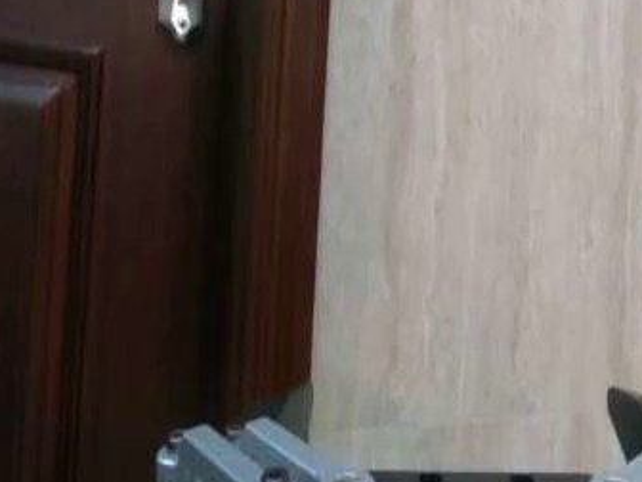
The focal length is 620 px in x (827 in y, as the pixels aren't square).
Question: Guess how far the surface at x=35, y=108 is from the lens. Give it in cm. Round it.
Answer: 62

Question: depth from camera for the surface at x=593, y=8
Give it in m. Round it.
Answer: 0.70

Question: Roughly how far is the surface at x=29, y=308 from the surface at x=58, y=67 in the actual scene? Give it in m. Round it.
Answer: 0.17

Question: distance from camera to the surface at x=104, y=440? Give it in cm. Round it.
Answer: 64

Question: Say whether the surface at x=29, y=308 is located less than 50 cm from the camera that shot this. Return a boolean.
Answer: false

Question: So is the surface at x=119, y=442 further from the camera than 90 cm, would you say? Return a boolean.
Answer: false

